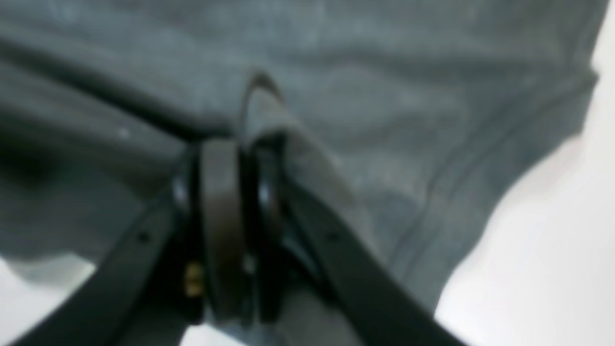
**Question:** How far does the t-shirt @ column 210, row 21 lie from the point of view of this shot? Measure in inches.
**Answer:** 7.1in

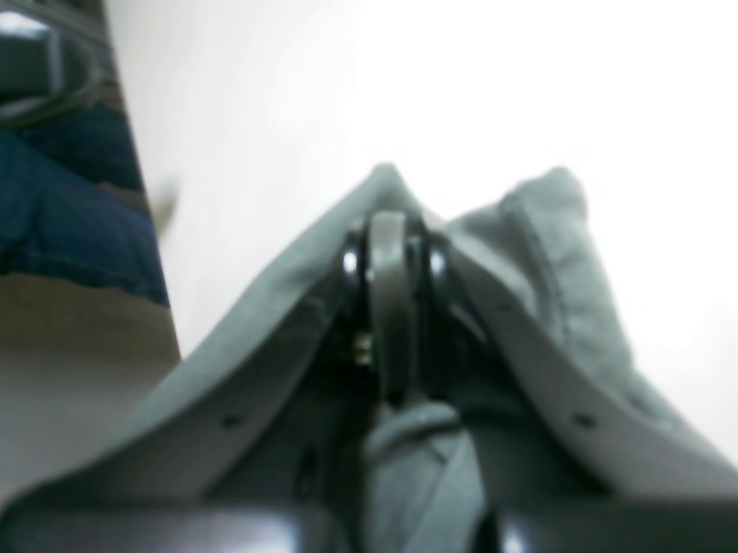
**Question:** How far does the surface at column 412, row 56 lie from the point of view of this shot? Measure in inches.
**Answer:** 6.1in

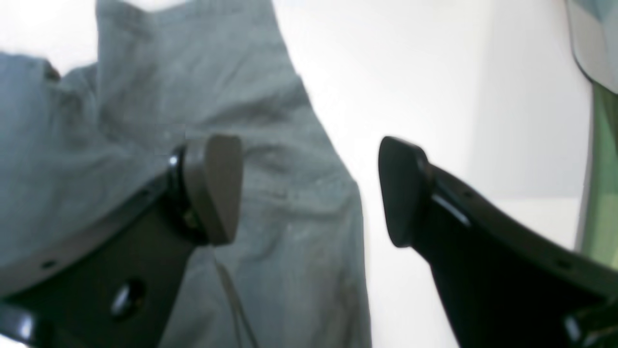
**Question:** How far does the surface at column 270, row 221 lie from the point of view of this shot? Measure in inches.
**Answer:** 7.6in

